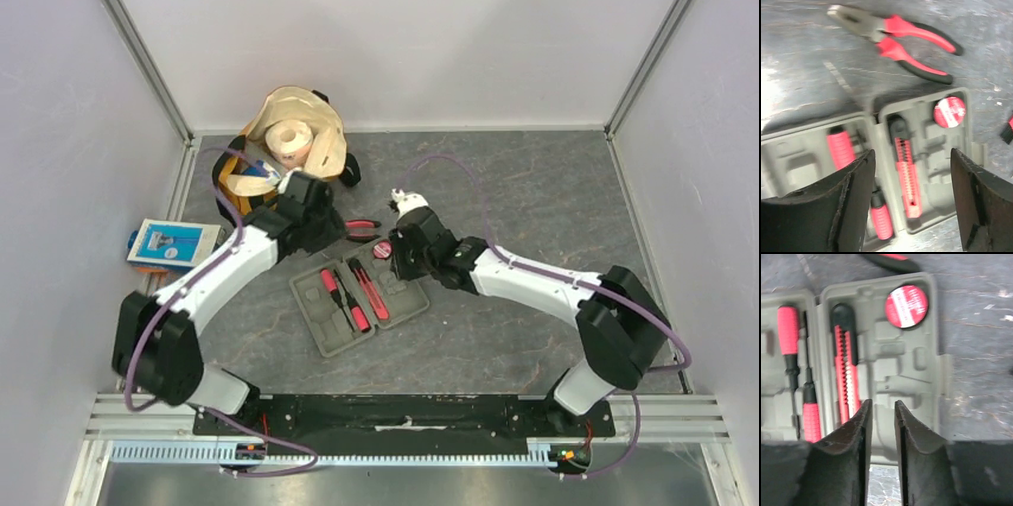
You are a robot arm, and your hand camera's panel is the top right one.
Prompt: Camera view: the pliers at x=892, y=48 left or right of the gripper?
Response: left

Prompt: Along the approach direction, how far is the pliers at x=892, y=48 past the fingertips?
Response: ~12.6cm

